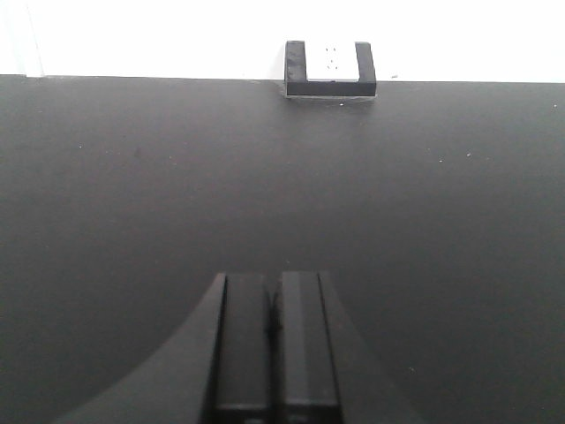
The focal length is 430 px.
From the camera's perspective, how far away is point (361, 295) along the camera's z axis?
1.060 ft

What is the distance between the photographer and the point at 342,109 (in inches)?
26.67

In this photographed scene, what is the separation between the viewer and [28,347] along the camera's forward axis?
0.276m

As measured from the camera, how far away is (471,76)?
82.2cm

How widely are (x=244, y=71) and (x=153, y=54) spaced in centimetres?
16.3

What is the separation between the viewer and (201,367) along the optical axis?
0.258 feet

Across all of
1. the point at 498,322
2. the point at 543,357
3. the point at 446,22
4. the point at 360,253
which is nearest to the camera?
the point at 543,357

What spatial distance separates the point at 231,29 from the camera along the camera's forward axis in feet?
2.499

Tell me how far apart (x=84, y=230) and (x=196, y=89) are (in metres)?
0.411

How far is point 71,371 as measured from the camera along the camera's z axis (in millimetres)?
262

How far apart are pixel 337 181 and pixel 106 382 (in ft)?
0.998

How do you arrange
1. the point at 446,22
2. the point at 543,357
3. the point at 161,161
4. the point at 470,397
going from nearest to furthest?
the point at 470,397 < the point at 543,357 < the point at 161,161 < the point at 446,22

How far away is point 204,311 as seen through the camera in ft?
0.324

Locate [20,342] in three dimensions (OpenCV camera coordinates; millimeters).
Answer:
(-160, 95, 279)

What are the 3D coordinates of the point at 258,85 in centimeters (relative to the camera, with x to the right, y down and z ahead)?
(-2.5, -19.1, 77.4)

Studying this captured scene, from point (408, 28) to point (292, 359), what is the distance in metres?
0.791

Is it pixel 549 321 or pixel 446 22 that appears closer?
pixel 549 321

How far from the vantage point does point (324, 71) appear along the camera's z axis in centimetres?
72.7

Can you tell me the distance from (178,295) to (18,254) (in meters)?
0.144

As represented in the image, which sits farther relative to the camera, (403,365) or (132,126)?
(132,126)

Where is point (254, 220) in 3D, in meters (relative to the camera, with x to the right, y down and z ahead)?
(-0.017, 0.026, 0.408)

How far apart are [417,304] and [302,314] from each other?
0.247 m

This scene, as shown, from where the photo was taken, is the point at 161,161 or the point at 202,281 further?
the point at 161,161
